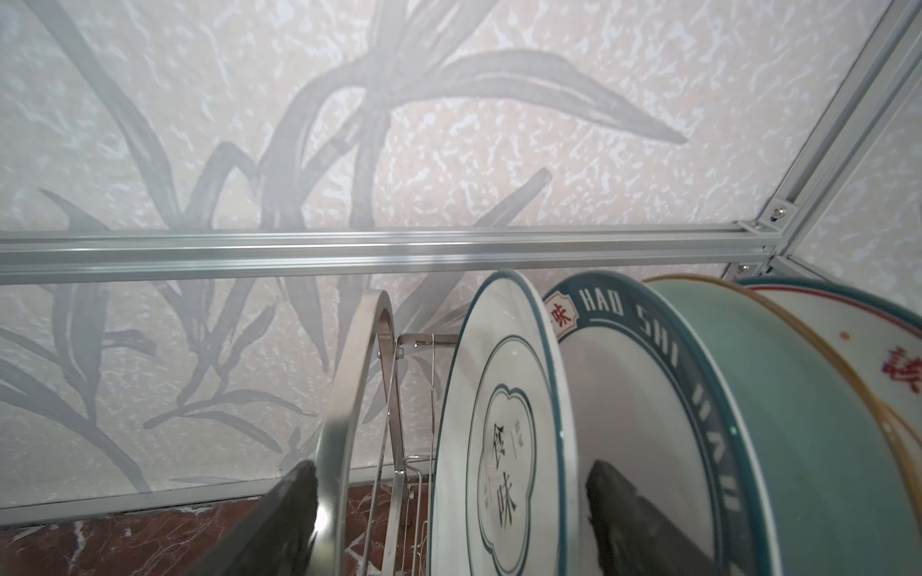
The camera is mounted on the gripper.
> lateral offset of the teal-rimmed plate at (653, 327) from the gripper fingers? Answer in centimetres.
right: 8.6 cm
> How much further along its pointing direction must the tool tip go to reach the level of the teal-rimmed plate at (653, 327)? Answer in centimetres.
5.0 cm
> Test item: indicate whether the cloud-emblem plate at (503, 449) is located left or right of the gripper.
right
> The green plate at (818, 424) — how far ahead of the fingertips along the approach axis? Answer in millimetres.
14 mm
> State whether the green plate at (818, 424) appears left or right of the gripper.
right
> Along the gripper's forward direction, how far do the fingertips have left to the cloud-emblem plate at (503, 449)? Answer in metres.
0.056 m
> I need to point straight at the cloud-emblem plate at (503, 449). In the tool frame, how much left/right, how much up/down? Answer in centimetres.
right: 3.1 cm / down: 6.0 cm
